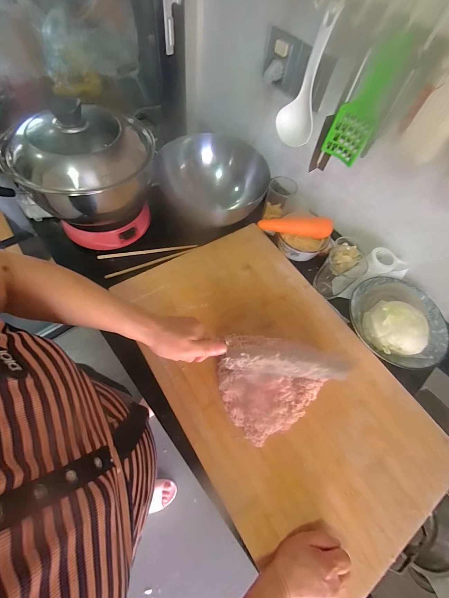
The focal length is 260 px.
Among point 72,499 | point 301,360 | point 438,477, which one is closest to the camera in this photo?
point 72,499

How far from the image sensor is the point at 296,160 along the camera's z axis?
647 mm

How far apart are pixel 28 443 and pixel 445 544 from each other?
75.4 cm

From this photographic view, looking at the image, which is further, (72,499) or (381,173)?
(381,173)

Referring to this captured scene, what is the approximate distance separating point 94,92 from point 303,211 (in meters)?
0.77

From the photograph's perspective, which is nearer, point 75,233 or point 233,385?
point 233,385

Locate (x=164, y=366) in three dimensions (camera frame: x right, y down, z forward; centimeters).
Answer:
(-11.3, 12.7, 49.2)

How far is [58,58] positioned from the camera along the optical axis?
82.7cm

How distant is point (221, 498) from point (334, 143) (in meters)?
0.63

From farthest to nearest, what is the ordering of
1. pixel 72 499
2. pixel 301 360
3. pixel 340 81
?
pixel 340 81 → pixel 301 360 → pixel 72 499

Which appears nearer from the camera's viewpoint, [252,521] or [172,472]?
[252,521]

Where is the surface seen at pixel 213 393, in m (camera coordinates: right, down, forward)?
(-0.019, 0.175, 0.479)

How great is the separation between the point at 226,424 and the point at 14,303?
0.37 meters

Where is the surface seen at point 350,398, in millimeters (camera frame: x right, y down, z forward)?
(236, 185, 488)

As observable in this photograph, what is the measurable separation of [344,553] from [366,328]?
1.158 feet

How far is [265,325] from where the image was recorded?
0.55m

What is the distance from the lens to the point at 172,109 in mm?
872

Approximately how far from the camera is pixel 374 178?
0.52 metres

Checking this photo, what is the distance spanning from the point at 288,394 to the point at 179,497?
868 millimetres

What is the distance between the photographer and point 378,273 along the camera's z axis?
0.56m

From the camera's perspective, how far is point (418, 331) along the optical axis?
18.57 inches

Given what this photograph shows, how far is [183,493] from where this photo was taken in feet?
3.34

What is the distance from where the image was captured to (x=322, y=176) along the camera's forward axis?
630 mm
